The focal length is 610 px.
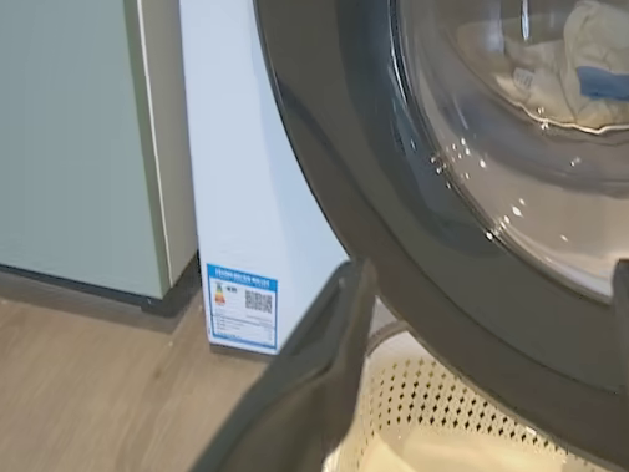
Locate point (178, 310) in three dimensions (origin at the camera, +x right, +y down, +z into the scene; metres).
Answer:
(-0.143, 0.082, 0.757)

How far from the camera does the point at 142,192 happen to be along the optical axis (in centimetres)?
57.5

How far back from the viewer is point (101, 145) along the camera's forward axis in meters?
0.55

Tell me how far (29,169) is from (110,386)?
24.1cm

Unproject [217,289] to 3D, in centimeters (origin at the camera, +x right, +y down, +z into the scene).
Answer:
(-8.8, 5.1, 63.9)

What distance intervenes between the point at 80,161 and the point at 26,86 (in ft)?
0.23

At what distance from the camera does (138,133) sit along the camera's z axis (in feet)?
1.74

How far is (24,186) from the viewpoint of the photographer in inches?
23.96

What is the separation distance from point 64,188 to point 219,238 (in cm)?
13.5

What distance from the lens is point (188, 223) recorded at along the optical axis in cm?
60.9

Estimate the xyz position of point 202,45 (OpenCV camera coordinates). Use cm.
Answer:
(-7.8, -13.7, 46.8)

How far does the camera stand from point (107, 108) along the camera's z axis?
523 millimetres

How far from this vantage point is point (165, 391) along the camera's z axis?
700 mm

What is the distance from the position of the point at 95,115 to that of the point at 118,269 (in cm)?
17.6

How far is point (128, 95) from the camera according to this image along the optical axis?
508 mm

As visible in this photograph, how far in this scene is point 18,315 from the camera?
77.9cm
